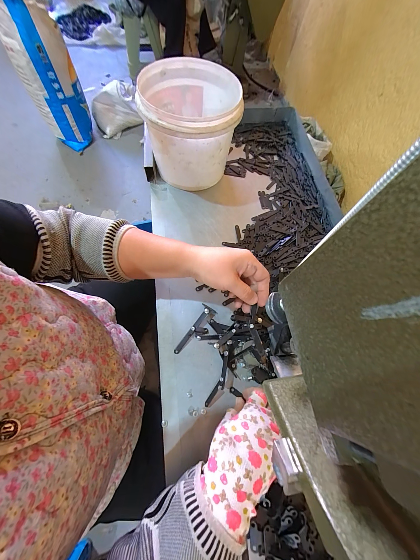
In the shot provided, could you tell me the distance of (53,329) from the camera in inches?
8.59

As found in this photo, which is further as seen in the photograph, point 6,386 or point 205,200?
point 205,200

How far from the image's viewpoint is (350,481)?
109 mm

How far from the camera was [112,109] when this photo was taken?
1558 millimetres

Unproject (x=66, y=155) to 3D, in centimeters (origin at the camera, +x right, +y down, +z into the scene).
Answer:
(-108.0, -93.7, 154.4)

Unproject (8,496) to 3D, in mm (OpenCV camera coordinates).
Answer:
(-146, 157, 149)

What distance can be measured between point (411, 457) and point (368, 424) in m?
0.014

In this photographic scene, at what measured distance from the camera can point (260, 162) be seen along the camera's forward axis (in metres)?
0.519

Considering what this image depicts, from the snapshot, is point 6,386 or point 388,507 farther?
point 6,386

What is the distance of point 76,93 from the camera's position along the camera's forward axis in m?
1.308

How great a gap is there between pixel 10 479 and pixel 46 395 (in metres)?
0.056

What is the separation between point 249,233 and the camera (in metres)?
0.435

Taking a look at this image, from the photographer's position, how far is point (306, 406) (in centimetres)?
15.3

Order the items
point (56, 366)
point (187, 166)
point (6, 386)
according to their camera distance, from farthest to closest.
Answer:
point (187, 166) → point (56, 366) → point (6, 386)

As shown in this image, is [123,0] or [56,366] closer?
[56,366]

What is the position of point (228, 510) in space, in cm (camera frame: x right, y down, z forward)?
(1.7, 21.9, 19.5)

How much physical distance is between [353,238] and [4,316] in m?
0.258

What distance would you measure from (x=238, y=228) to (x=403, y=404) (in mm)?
407

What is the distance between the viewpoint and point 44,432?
184mm

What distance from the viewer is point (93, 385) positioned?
250 mm

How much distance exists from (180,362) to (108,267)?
18.4 centimetres

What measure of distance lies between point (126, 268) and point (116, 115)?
6.130 feet

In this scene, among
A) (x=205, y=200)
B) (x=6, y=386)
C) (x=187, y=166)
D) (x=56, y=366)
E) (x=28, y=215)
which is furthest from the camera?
(x=205, y=200)
